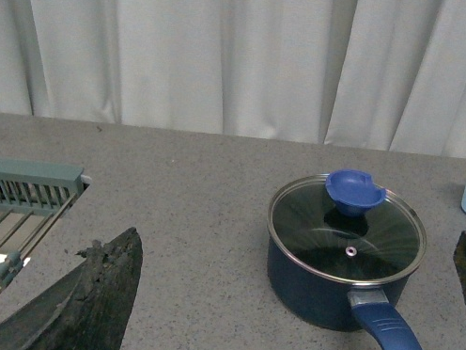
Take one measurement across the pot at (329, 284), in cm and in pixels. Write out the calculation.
Physical span ≈ 13.5 cm
Edges: (276, 293), (406, 279)
Span in pixels = sqrt((406 - 276)^2 + (293 - 279)^2) = 131 px
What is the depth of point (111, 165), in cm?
62.7
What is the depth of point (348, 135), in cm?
71.0
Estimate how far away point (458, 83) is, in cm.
62.4
